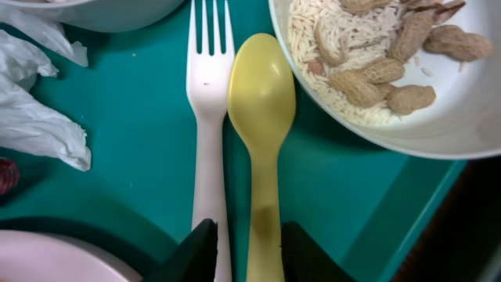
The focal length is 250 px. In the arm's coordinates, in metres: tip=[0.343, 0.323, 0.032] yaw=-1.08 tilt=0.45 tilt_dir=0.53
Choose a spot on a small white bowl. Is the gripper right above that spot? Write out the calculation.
Small white bowl: pixel (451, 131)
Going straight down, the gripper lands at: (248, 214)
Error right in the image ≈ 0.082 m
Error up in the image ≈ 0.039 m
Image right, in the arm's axes = (cos(yaw), sin(yaw)) = (cos(-1.08), sin(-1.08)) = (0.471, -0.882)
Image up, in the arm's axes = (-sin(yaw), cos(yaw)) = (0.882, 0.471)
Move = error right × image right + error up × image up = 0.082 × (0.471, -0.882) + 0.039 × (0.882, 0.471) = (0.073, -0.054) m
Goal = tip + move = (0.343, 0.323) + (0.073, -0.054) = (0.416, 0.269) m
Length of the move = √(0.073² + (-0.054)²) = 0.091 m
Lined up (within 0.02 m)? 0.091 ≥ 0.02, so no
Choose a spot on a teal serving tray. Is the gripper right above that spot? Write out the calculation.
Teal serving tray: pixel (362, 192)
Going straight down, the gripper lands at: (248, 214)
Error right in the image ≈ 0.058 m
Error up in the image ≈ 0.009 m
Image right, in the arm's axes = (cos(yaw), sin(yaw)) = (cos(-1.08), sin(-1.08)) = (0.471, -0.882)
Image up, in the arm's axes = (-sin(yaw), cos(yaw)) = (0.882, 0.471)
Move = error right × image right + error up × image up = 0.058 × (0.471, -0.882) + 0.009 × (0.882, 0.471) = (0.035, -0.047) m
Goal = tip + move = (0.343, 0.323) + (0.035, -0.047) = (0.378, 0.276) m
Length of the move = √(0.035² + (-0.047)²) = 0.059 m
Lined up (within 0.02 m)? 0.059 ≥ 0.02, so no
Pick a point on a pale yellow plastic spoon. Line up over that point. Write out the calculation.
Pale yellow plastic spoon: pixel (261, 98)
Going straight down, the gripper lands at: (248, 214)
Error right in the image ≈ 0.006 m
Error up in the image ≈ 0.055 m
Image right, in the arm's axes = (cos(yaw), sin(yaw)) = (cos(-1.08), sin(-1.08)) = (0.471, -0.882)
Image up, in the arm's axes = (-sin(yaw), cos(yaw)) = (0.882, 0.471)
Move = error right × image right + error up × image up = 0.006 × (0.471, -0.882) + 0.055 × (0.882, 0.471) = (0.051, 0.021) m
Goal = tip + move = (0.343, 0.323) + (0.051, 0.021) = (0.394, 0.344) m
Length of the move = √(0.051² + 0.021²) = 0.055 m
Lined up before the move (within 0.02 m)? 0.055 ≥ 0.02, so no
